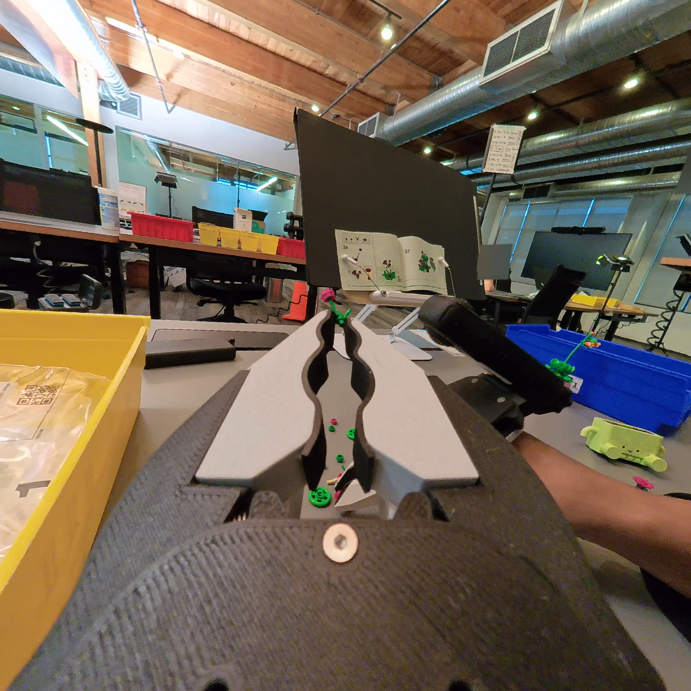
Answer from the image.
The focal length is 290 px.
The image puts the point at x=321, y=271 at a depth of 0.46 meters.
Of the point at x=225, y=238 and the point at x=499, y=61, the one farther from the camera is the point at x=499, y=61.
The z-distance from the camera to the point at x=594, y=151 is 4.64 meters.
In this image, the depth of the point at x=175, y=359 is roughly 0.42 meters.
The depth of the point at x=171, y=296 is 3.50 meters.
